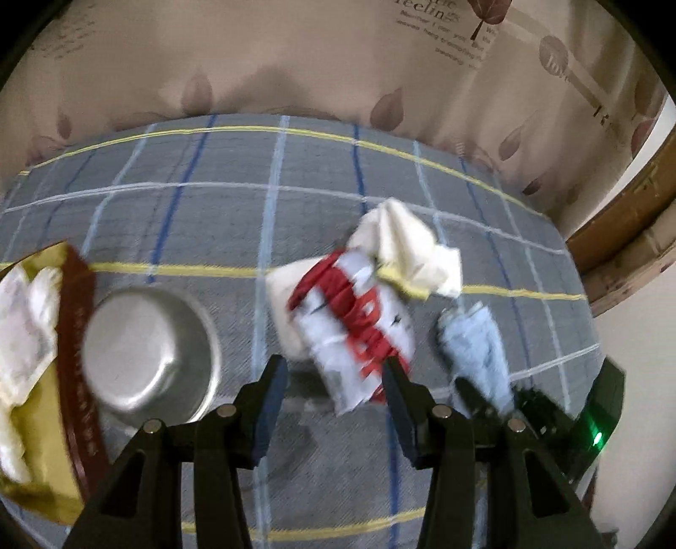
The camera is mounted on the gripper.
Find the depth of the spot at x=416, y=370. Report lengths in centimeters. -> 21.2 centimeters
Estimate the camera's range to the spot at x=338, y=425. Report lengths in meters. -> 0.176 meters
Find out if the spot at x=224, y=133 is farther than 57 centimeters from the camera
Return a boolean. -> False
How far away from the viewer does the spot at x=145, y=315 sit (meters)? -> 0.138 meters
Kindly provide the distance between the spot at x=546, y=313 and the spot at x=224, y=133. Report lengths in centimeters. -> 53.6 centimeters
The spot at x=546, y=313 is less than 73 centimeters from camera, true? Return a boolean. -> True
